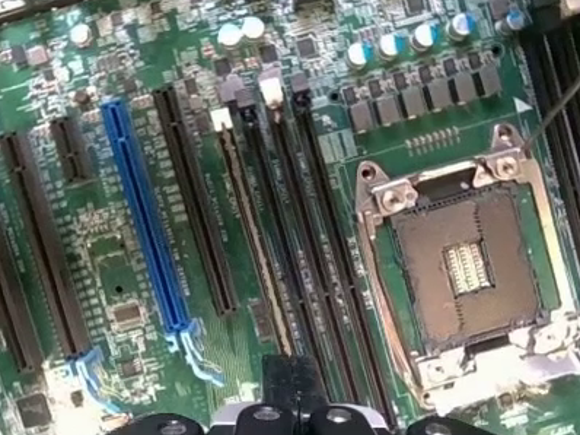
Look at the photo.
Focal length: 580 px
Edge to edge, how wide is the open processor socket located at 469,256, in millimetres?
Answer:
76 mm
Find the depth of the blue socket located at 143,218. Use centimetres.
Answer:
21.5 cm
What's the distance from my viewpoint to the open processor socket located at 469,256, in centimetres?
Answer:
22.5 cm
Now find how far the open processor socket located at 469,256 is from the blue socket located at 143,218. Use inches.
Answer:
5.0 in
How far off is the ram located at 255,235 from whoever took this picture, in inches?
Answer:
8.7 in
